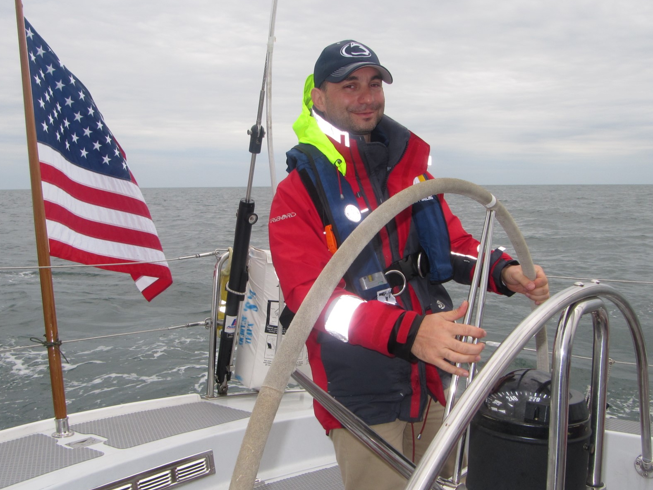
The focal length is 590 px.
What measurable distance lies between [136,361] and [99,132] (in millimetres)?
3438

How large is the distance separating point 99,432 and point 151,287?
0.97 meters

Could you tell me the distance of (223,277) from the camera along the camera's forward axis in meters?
2.53

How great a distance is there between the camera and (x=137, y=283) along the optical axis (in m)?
2.93

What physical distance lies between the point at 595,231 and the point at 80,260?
40.9ft

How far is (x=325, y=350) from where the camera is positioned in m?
1.42

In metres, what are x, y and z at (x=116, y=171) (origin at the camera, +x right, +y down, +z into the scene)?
(-1.03, -0.36, 2.90)

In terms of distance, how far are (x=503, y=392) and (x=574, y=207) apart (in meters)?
22.2

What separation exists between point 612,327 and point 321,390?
5.07 meters

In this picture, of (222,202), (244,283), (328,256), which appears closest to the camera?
(328,256)

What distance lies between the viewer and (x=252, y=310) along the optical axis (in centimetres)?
248

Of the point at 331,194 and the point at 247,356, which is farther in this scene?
the point at 247,356

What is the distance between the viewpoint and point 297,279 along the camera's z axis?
1.27 m

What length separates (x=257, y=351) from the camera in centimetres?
244

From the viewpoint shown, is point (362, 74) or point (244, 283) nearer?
point (362, 74)

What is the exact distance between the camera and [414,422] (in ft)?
4.79

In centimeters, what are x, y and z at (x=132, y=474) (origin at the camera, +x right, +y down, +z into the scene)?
(-63, 75, 190)

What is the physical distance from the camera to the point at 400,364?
139 cm

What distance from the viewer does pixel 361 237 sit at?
81 centimetres

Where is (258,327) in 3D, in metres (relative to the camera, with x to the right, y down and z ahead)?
(-0.28, 0.34, 2.44)

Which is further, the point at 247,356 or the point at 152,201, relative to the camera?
the point at 152,201

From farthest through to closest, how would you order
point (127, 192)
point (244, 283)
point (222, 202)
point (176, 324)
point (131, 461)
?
point (222, 202), point (176, 324), point (127, 192), point (244, 283), point (131, 461)

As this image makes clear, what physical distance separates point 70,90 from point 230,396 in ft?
5.09
